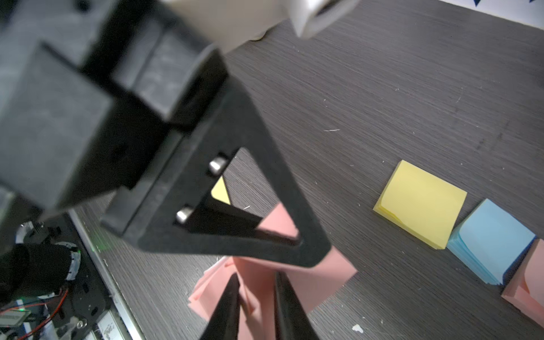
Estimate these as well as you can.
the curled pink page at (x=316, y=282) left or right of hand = Right
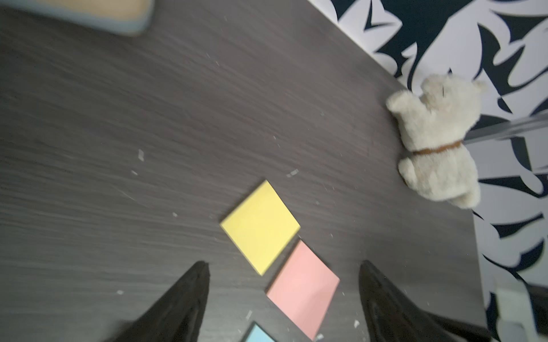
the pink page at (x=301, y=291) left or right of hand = Right
